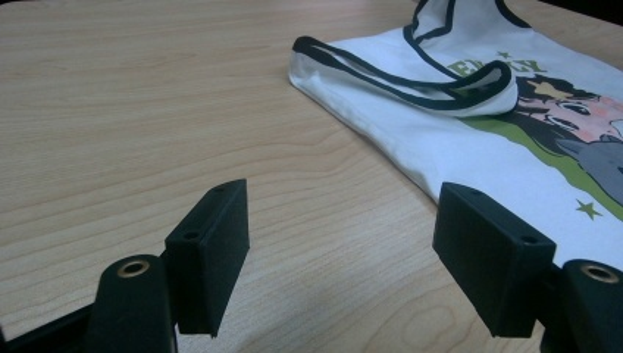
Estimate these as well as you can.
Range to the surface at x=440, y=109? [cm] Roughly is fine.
~23 centimeters

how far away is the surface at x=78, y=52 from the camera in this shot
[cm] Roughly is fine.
~27 centimeters

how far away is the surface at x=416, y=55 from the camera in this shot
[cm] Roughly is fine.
~31 centimeters

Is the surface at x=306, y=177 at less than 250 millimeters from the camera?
yes

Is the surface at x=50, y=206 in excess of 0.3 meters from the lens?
no

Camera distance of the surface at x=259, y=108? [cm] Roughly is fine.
~23 centimeters

